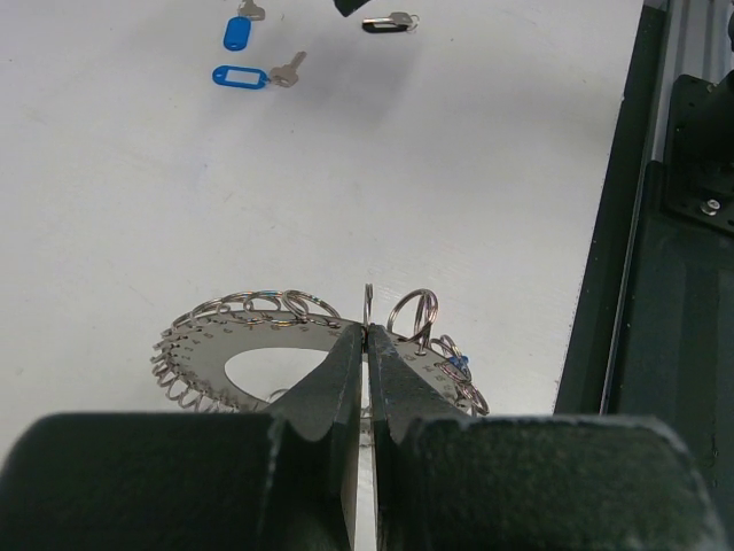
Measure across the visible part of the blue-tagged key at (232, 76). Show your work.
Actual span ≈ 4.8 cm
Edges: (212, 74), (267, 80)
Span in pixels = sqrt((267 - 212)^2 + (80 - 74)^2) = 55 px
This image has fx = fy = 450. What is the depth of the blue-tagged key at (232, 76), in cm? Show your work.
Distance = focal length * actual span / span in pixels = 450 * 4.8 / 55 = 39.3 cm
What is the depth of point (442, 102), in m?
0.41
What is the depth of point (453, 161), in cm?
37.7
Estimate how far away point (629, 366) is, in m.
0.30
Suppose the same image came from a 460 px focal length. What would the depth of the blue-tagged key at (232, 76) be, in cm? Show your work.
Distance = focal length * actual span / span in pixels = 460 * 4.8 / 55 = 40.1 cm
